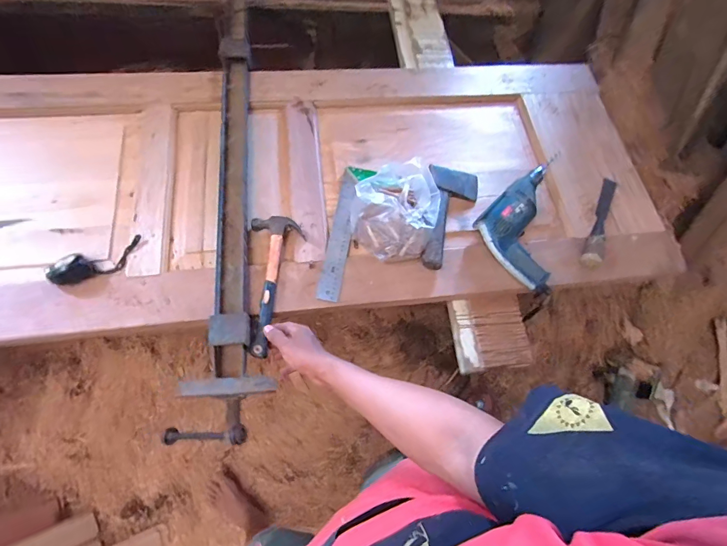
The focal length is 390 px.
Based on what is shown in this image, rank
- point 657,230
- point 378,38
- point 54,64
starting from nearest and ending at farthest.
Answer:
1. point 657,230
2. point 54,64
3. point 378,38

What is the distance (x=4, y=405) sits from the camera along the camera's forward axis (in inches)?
53.04

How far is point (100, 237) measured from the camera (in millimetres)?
769

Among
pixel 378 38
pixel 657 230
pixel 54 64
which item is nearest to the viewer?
pixel 657 230

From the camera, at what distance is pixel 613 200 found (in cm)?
88.5

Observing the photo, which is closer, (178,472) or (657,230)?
(657,230)

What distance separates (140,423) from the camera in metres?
1.372

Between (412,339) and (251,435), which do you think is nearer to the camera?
(251,435)

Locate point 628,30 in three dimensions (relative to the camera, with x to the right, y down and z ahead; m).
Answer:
(0.929, -0.850, 1.365)

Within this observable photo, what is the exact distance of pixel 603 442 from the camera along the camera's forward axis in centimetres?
27.9

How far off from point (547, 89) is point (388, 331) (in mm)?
980

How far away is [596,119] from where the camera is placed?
0.997 metres

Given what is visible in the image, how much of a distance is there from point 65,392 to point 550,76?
5.936ft

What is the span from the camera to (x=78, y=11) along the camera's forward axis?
117.6cm

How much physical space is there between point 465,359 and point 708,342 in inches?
65.23

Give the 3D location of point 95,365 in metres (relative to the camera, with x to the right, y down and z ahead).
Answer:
(-0.966, 0.331, 1.399)

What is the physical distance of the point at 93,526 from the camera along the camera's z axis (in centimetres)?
121.1

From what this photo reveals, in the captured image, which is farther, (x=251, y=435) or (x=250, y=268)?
(x=251, y=435)

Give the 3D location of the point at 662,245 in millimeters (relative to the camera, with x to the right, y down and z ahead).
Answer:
(683, -64, 889)

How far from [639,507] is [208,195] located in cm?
82.0

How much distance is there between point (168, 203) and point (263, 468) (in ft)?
3.265

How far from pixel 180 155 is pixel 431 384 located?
1.188m

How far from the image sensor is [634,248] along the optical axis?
2.837ft
